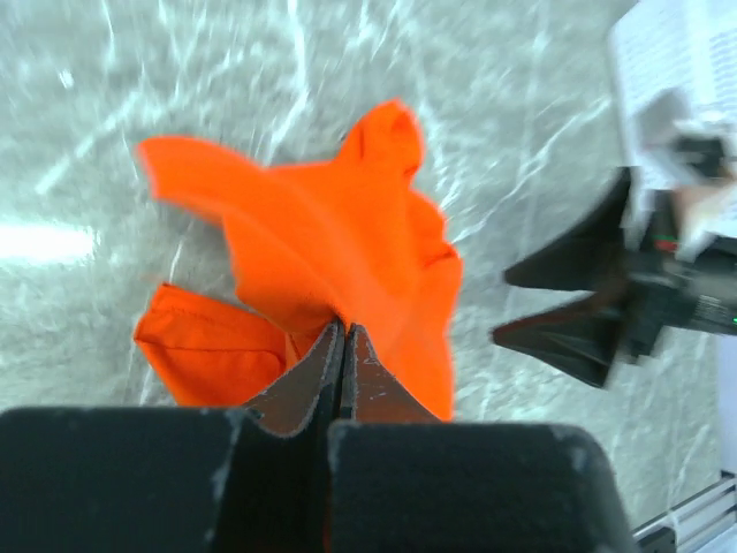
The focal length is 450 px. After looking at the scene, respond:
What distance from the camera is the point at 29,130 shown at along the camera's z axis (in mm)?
244

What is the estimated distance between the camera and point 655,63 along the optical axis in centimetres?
50.4

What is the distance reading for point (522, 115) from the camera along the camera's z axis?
1.459 feet

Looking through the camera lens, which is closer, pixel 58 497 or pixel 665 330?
pixel 58 497

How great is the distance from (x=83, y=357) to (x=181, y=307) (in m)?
0.06

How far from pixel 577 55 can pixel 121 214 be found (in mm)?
489

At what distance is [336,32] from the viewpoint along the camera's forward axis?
34.2 centimetres

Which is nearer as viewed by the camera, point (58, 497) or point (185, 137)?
point (58, 497)

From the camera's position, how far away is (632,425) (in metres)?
0.54

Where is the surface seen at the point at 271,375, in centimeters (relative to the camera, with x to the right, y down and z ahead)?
(-6.3, 6.3, 29.5)

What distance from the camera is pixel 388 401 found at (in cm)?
8.4

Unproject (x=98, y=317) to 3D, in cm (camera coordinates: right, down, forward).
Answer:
(-15.6, 2.2, 25.9)

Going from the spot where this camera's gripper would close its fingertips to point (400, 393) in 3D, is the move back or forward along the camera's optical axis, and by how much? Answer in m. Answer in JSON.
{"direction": "back", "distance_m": 0.061}

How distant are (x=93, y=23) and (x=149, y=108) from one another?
0.176 ft

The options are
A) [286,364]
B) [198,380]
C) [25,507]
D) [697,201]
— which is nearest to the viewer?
[25,507]

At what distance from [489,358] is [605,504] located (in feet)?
1.32

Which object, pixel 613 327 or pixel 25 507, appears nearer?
pixel 25 507

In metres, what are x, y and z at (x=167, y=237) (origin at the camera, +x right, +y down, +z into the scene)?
(-0.124, -0.026, 0.279)

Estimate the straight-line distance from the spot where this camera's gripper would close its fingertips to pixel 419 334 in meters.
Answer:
0.19

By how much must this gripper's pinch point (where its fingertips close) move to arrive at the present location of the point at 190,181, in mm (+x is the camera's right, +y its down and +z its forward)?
(-99, -76, 117)

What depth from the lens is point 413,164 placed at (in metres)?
0.35

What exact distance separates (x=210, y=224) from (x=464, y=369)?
0.808 feet

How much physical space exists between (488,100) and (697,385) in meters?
0.50

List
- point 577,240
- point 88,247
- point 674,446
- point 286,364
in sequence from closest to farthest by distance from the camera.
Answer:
1. point 88,247
2. point 286,364
3. point 577,240
4. point 674,446

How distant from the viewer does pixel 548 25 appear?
1.539ft

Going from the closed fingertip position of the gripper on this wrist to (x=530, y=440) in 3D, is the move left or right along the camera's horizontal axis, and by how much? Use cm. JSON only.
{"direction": "right", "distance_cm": 1.8}

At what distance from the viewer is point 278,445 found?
1.68 inches
